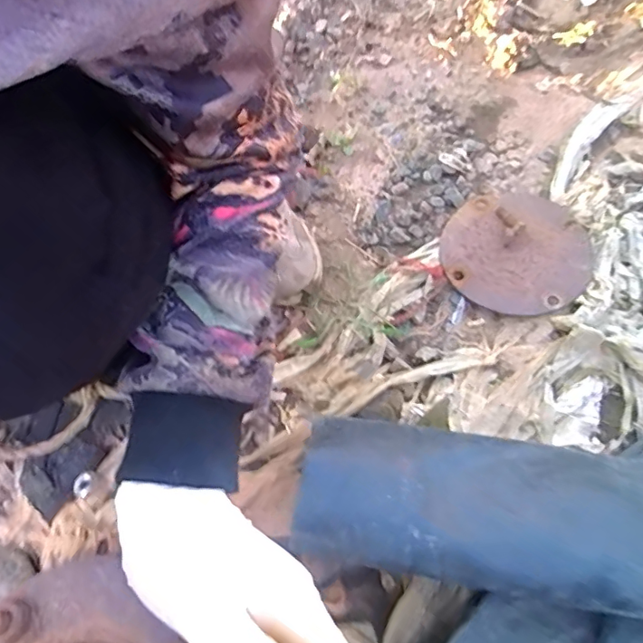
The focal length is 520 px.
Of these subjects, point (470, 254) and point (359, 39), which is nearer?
point (470, 254)

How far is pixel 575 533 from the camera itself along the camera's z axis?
1.176ft

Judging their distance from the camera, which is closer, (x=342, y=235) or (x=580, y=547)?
(x=580, y=547)

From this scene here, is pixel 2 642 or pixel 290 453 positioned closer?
pixel 2 642

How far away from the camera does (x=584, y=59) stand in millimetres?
642

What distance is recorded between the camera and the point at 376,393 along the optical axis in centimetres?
47.0

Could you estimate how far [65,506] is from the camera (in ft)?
1.376

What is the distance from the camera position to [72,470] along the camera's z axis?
0.436m

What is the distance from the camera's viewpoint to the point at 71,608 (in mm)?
234

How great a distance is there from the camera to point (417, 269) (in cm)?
53.2

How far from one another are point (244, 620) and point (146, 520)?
0.061 meters

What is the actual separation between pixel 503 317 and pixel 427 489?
0.697 feet

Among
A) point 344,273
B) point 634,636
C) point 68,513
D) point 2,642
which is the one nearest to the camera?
point 2,642

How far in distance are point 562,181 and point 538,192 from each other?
2.8 centimetres

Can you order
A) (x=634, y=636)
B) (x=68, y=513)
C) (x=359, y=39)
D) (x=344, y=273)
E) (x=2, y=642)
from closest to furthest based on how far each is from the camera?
(x=2, y=642) → (x=634, y=636) → (x=68, y=513) → (x=344, y=273) → (x=359, y=39)

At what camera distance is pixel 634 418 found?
475 millimetres

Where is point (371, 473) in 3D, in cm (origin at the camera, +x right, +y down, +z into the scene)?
(3.6, 10.9, 37.2)

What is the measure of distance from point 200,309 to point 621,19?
70.7 centimetres

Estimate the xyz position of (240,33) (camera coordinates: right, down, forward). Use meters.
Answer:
(-0.033, -0.117, 0.211)

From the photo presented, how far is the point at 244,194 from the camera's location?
27.2 cm

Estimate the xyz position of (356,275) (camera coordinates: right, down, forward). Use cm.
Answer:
(3.5, -4.6, 52.2)

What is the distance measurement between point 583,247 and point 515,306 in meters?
0.098

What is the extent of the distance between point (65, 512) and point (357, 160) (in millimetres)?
456
